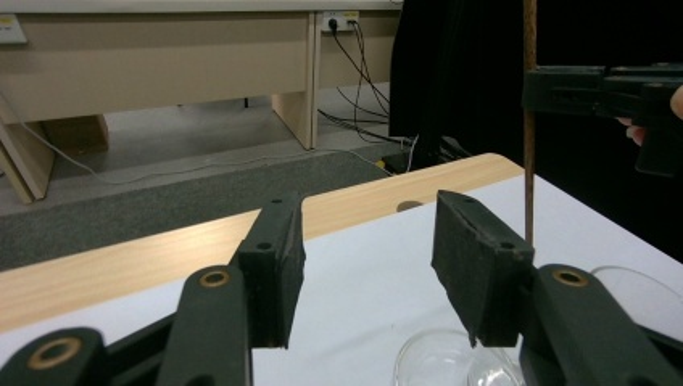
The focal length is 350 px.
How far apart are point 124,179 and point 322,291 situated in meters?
1.540

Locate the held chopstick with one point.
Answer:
[530, 121]

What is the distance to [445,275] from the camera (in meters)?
0.095

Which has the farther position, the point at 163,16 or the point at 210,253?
the point at 163,16

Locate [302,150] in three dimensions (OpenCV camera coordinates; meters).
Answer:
(-0.205, -0.231, 1.867)

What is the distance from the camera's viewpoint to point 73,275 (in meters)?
0.359

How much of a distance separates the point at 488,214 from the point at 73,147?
2.056 m

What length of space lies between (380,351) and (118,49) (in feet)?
4.571

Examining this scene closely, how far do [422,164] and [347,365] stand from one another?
1.511m

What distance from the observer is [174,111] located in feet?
6.970

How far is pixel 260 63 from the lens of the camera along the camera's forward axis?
1497 mm

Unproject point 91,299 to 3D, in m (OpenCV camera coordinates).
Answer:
(-0.243, 0.104, 0.337)

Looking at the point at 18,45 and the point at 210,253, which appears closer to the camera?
the point at 210,253

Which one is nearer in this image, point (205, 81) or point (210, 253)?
point (210, 253)

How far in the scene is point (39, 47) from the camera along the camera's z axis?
1.125 metres

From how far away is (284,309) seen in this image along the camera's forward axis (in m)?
0.076

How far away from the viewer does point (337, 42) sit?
5.201 ft

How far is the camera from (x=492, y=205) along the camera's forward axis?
1.552 feet
